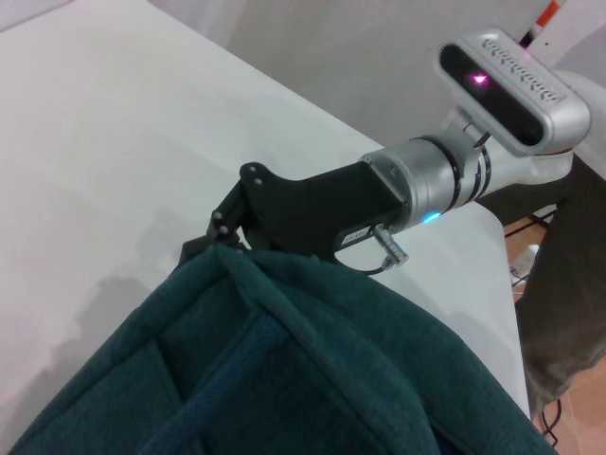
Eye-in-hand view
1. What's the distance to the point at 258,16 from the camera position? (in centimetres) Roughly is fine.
around 164 centimetres
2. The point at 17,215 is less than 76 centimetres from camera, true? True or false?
true
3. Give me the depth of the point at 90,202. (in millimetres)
around 445 millimetres
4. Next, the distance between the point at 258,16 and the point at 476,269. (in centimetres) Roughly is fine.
around 122 centimetres
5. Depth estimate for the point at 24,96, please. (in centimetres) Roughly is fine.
around 49 centimetres
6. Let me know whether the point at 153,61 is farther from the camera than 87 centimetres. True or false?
false
